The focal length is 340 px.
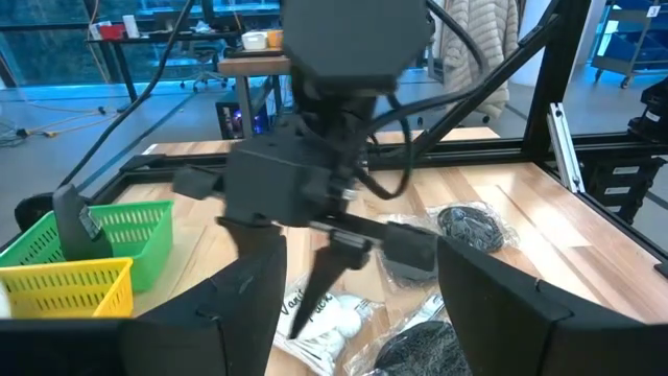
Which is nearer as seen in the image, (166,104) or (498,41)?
(498,41)

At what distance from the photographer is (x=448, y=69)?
8.748ft

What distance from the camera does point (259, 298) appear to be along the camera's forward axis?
0.08 meters

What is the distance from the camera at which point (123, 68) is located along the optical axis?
4.15 m

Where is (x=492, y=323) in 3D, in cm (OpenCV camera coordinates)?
(3.5, 3.0, 7.6)

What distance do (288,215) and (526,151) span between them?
0.56m

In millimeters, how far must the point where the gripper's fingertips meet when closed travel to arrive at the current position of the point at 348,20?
100

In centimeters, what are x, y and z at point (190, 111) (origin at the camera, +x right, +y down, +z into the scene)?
(-161.2, -88.2, 371.9)

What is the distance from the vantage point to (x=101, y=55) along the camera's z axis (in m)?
4.18

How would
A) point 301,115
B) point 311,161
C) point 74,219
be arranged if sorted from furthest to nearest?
point 74,219 → point 301,115 → point 311,161

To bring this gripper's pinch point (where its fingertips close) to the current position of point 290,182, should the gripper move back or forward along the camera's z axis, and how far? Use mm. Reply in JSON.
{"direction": "forward", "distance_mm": 59}

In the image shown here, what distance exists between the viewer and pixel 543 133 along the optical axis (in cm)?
57.5

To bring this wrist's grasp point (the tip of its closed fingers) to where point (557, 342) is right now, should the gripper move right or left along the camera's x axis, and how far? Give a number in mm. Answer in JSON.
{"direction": "right", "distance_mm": 28}

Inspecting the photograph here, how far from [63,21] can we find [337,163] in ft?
17.64

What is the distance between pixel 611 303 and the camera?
0.33 meters

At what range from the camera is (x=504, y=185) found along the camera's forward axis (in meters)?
0.54

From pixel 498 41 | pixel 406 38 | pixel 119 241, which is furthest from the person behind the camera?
pixel 498 41

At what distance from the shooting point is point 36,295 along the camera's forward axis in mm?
333

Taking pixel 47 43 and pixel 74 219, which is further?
pixel 47 43

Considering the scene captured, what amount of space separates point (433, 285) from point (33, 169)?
11.466 feet

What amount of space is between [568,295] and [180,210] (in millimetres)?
526

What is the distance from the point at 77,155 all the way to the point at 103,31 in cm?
160.9

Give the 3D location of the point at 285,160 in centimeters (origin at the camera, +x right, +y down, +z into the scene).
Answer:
(-2.5, -1.5, 16.9)

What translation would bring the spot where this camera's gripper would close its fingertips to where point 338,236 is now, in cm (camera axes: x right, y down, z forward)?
(-0.9, 0.8, 9.4)

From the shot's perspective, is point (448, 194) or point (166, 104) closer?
point (448, 194)

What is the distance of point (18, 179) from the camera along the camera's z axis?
101.39 inches

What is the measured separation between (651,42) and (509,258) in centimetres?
496.9
